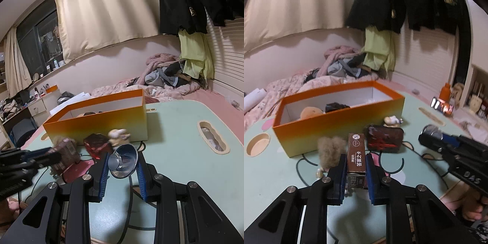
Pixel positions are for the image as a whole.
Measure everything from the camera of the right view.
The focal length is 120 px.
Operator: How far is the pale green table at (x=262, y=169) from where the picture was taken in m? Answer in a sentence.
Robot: That's 0.144 m.
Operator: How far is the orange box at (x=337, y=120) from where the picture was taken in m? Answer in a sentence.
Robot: That's 0.178 m.
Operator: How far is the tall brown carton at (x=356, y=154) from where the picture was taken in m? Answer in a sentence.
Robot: That's 0.118 m.
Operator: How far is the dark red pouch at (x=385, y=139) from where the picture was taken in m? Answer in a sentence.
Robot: That's 0.185 m.
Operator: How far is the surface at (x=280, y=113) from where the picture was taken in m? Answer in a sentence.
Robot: That's 0.178 m.
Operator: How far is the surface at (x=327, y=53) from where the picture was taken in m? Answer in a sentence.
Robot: That's 1.124 m.
